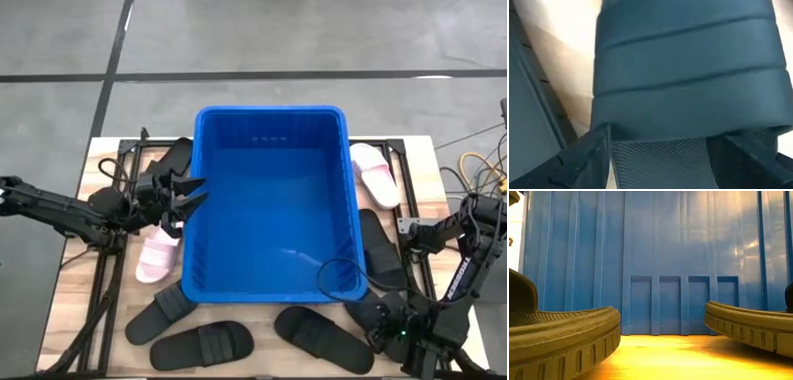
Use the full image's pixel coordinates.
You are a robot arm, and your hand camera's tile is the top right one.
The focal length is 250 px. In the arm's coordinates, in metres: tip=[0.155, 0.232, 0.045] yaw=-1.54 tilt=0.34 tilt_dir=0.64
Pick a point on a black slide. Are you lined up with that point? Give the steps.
Black slide: at (691, 60)
Spot straight below the gripper: (664, 130)
Gap right in the picture ≈ 0.011 m
Gap up in the picture ≈ 0.031 m
Picture right, in the arm's axes = (cos(yaw), sin(yaw)) = (cos(-1.54), sin(-1.54)) = (0.031, -1.000)
Picture up, in the arm's axes = (-sin(yaw), cos(yaw)) = (1.000, 0.031)
Move = gap right × picture right + gap up × picture up = 0.011 × (0.031, -1.000) + 0.031 × (1.000, 0.031) = (0.031, -0.010) m
Target = tip + move = (0.155, 0.232) + (0.031, -0.010) = (0.186, 0.222) m
Distance to move = √(0.031² + (-0.010)²) = 0.033 m
Lined up (within 0.02 m)? 0.033 ≥ 0.02, so no
